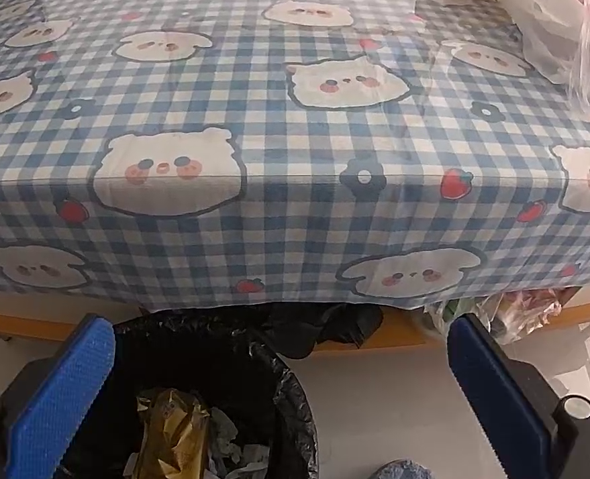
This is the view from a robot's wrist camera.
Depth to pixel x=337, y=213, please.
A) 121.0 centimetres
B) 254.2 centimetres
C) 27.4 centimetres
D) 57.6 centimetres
C

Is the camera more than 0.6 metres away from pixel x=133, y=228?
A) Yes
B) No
B

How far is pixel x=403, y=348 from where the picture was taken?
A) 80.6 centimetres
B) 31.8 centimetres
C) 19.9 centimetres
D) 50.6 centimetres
D

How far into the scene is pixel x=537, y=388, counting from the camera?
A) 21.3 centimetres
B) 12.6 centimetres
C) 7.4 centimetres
C

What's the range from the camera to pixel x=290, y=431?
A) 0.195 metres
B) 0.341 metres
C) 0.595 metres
B

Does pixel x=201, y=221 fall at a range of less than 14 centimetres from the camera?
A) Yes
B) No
B

